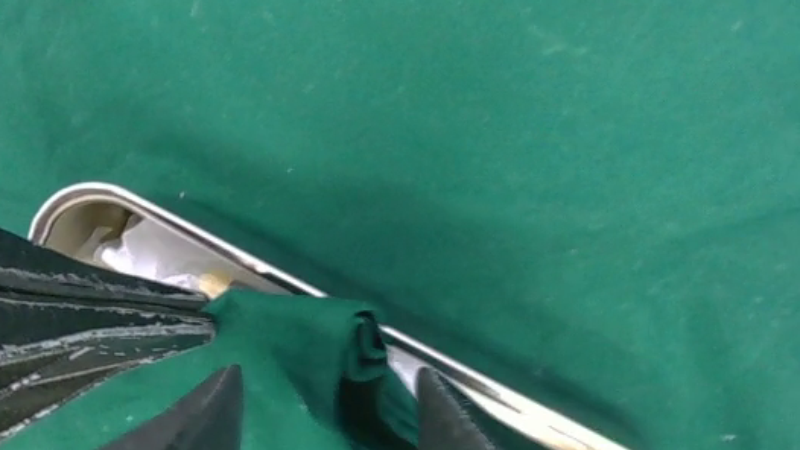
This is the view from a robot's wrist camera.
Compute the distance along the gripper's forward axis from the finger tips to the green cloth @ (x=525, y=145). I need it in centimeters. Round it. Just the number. 8
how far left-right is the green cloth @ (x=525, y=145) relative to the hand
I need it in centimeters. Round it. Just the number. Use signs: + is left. -6
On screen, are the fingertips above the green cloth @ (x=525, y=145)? no
